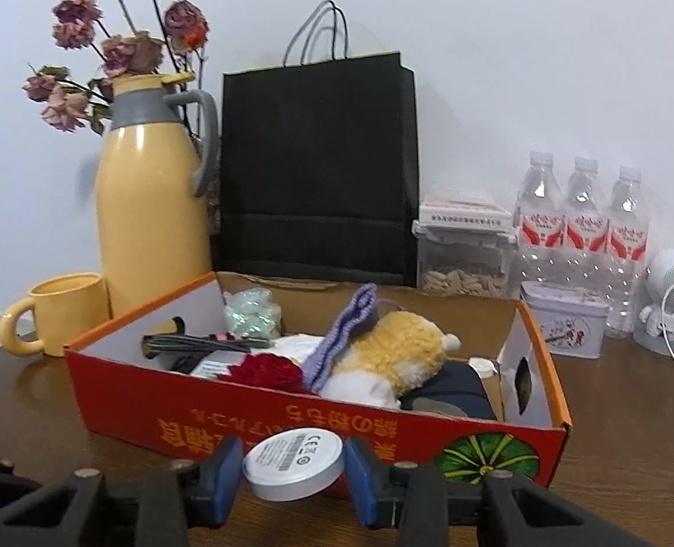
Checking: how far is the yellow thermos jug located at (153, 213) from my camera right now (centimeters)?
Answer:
I'd estimate 45.1 centimeters.
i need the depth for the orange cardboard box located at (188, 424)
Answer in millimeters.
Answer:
Somewhere near 242 millimeters.
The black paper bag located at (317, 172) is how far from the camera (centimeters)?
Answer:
Approximately 52.6 centimeters.
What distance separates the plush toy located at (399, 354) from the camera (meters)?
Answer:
I'd say 0.288 meters.
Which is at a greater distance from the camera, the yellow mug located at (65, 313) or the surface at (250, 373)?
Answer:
the yellow mug located at (65, 313)
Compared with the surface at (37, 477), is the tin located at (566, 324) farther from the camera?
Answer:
yep
